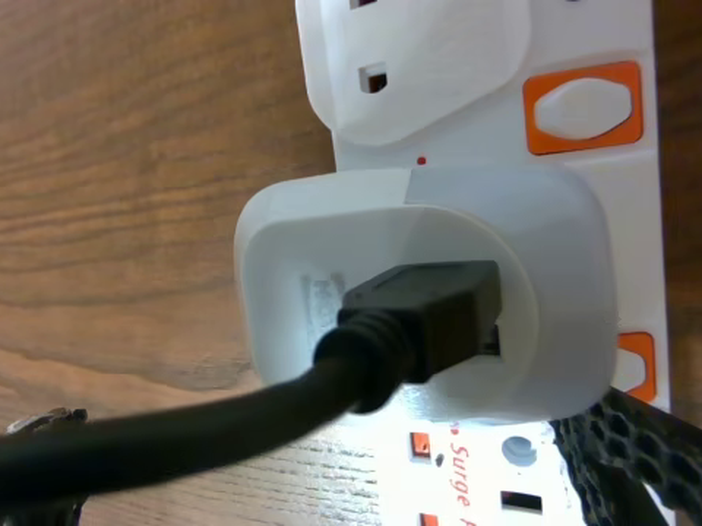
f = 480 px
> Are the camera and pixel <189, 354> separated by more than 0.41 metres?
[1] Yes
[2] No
2
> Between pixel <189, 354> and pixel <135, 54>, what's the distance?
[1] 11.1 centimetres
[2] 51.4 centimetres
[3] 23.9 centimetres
1
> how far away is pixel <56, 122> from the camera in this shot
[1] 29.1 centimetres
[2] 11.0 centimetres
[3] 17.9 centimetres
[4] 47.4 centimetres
3
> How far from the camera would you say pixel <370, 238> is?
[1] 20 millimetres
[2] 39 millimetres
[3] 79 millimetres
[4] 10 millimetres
3
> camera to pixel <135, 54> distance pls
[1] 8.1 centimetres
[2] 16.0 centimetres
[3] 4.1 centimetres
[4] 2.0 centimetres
2
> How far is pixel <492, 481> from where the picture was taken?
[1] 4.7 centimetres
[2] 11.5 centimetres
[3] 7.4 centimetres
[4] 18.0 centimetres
2
